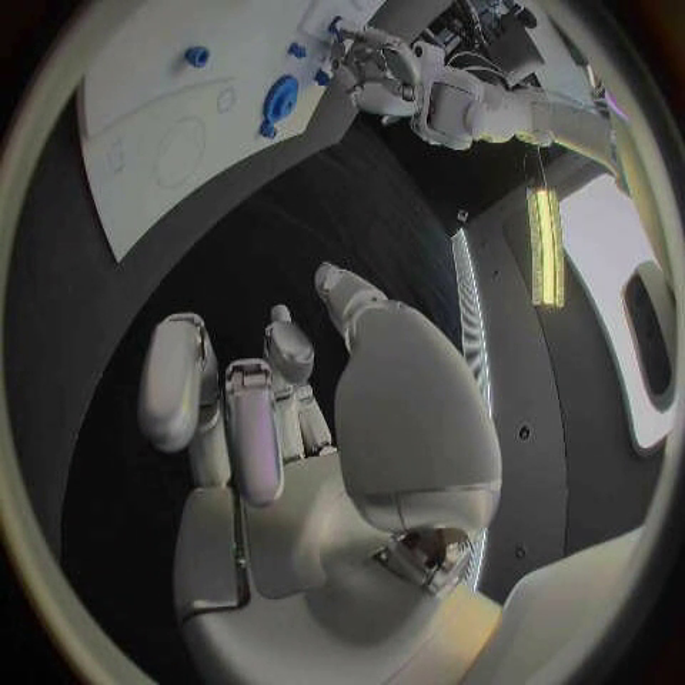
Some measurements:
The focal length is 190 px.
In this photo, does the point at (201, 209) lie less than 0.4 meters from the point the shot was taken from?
yes

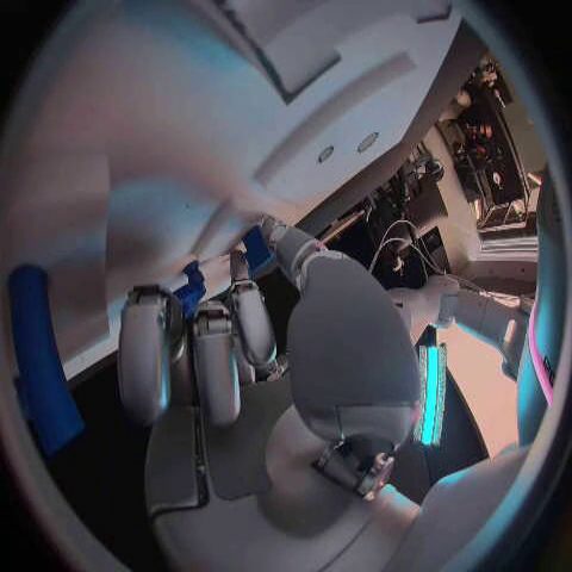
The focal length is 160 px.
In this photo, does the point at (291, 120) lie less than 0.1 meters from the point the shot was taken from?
yes

